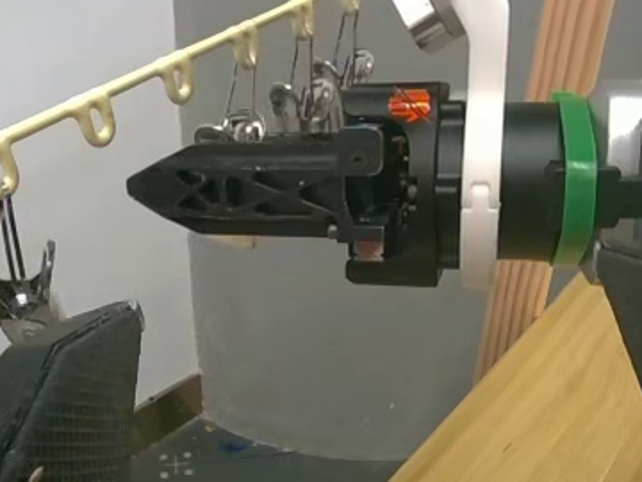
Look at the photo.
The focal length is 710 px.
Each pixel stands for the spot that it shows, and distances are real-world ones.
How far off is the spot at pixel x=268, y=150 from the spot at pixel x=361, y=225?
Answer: About 1.3in.
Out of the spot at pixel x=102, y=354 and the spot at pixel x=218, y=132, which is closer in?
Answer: The spot at pixel x=102, y=354.
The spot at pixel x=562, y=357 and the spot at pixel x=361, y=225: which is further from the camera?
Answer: The spot at pixel x=562, y=357.
